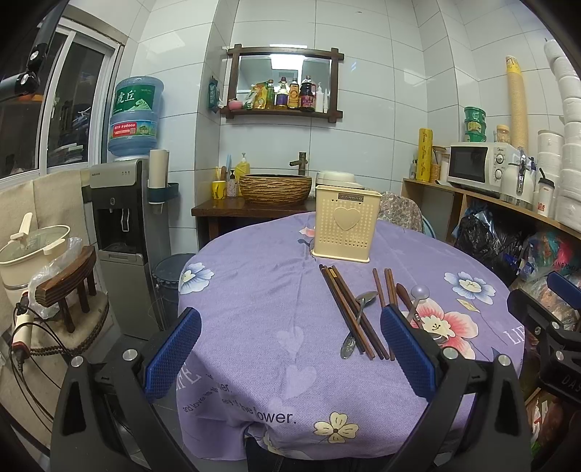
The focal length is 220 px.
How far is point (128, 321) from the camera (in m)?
0.920
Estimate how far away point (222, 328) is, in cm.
26.5
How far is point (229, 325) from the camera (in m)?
0.269
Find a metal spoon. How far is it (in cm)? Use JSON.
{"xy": [368, 297], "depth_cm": 32.8}
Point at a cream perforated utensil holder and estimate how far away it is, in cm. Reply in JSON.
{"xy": [345, 217], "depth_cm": 45.5}
